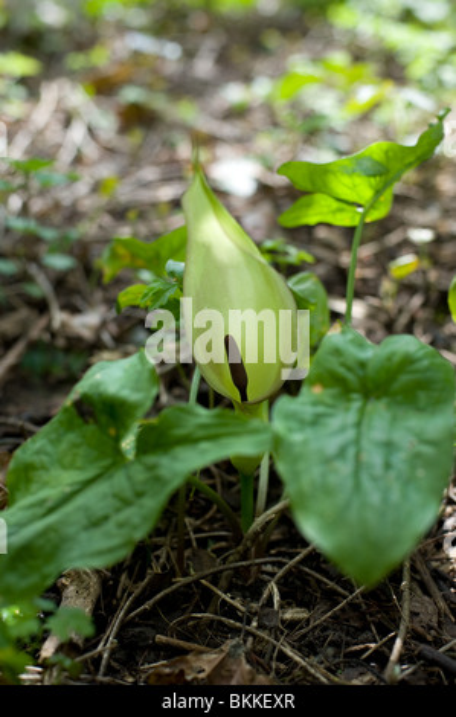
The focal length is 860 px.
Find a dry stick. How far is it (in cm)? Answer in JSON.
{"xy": [195, 580], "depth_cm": 55.6}
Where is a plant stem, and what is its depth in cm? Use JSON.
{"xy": [218, 504], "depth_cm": 56.4}
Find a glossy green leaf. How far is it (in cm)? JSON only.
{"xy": [356, 180], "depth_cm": 59.4}
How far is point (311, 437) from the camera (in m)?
0.437
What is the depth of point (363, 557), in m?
0.399
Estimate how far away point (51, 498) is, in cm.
45.8
